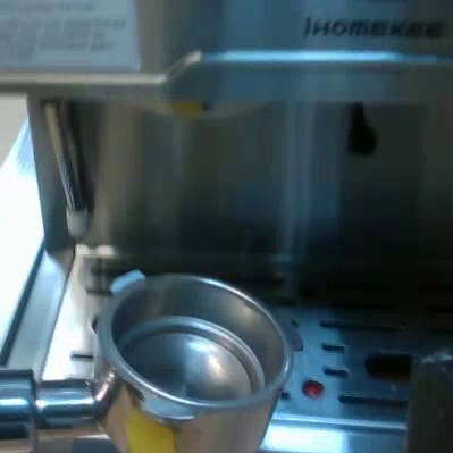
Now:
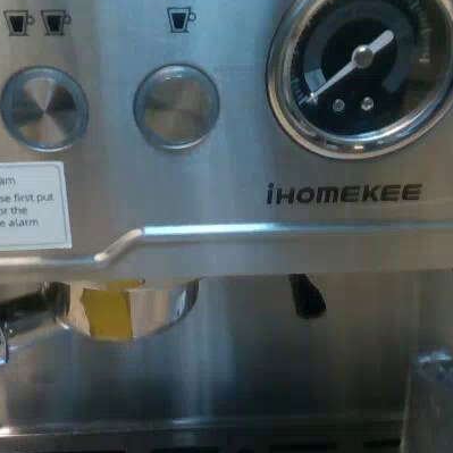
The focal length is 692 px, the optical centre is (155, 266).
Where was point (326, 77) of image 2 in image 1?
out of view
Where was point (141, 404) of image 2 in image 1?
[219, 238]
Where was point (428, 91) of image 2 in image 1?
out of view
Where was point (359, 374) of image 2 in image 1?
[425, 225]
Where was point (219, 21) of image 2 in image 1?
out of view
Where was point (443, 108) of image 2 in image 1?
out of view
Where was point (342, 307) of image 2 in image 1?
[412, 158]
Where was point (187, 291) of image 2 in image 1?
[246, 121]
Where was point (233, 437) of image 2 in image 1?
[298, 273]
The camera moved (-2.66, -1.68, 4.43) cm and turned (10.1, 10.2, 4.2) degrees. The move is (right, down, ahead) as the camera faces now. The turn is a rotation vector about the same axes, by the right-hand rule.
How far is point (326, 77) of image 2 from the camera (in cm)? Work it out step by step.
Same point in image 1: out of view, so can't triangulate
Depth ≈ 16.7 cm
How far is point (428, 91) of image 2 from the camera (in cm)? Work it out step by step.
Same point in image 1: out of view, so can't triangulate
Depth ≈ 16.7 cm
